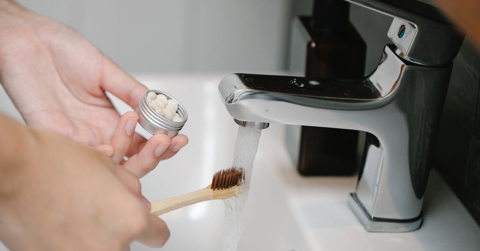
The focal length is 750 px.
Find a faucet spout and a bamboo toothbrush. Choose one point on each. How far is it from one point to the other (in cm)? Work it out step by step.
Faucet spout: at (366, 110), depth ≈ 52.8 cm
Bamboo toothbrush: at (211, 192), depth ≈ 55.2 cm
Gap across the image ≈ 12.6 cm
Depth gap = 55.2 - 52.8 = 2.4 cm
Straight-line distance = sqrt(gap across the image^2 + depth gap^2) = sqrt(12.6^2 + 2.4^2) = 12.8 cm
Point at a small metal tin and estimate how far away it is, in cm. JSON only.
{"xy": [158, 119], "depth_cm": 57.2}
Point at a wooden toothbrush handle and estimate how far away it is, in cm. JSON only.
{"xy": [181, 201], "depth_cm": 53.7}
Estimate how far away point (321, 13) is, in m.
0.651
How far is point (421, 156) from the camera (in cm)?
55.8
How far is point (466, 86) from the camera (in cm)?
58.1
